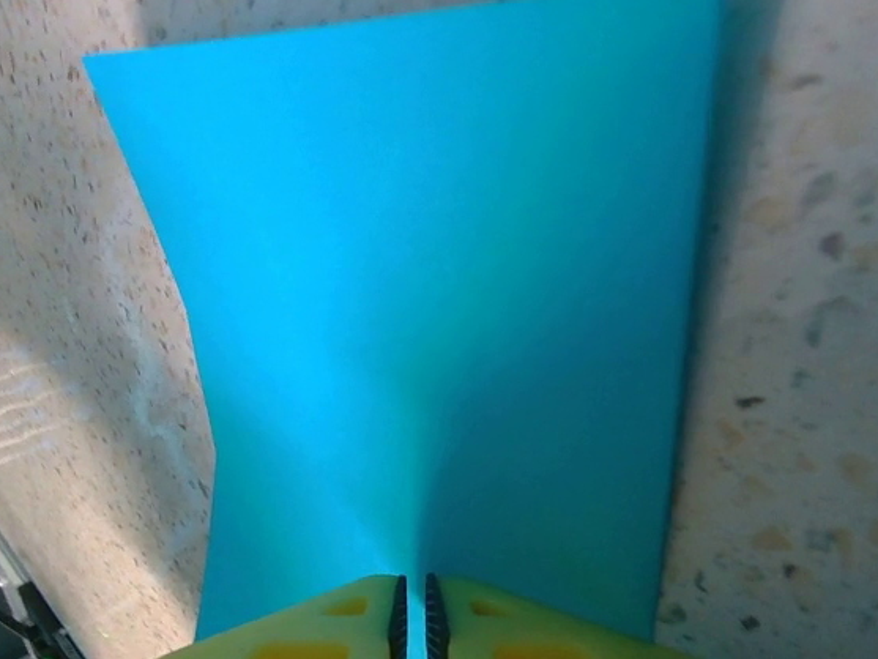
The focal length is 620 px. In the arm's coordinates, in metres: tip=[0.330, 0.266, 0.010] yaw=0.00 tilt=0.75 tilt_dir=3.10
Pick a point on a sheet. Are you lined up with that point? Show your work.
Sheet: pixel (423, 306)
Spot straight below the gripper: (432, 592)
Error right in the picture ~ -0.002 m
Error up in the picture ~ 0.046 m
Picture right, in the arm's axes = (cos(yaw), sin(yaw)) = (cos(0.00), sin(0.00)) = (1.000, 0.000)
Picture up, in the arm's axes = (-sin(yaw), cos(yaw)) = (0.000, 1.000)
Move = error right * picture right + error up * picture up = -0.002 * (1.000, 0.000) + 0.046 * (0.000, 1.000) = (-0.002, 0.046) m
Goal = tip + move = (0.330, 0.266) + (-0.002, 0.046) = (0.328, 0.312) m
Length of the move = sqrt((-0.002)**2 + 0.046**2) = 0.046 m
Lined up (within 0.02 m)? 0.046 >= 0.02, so no
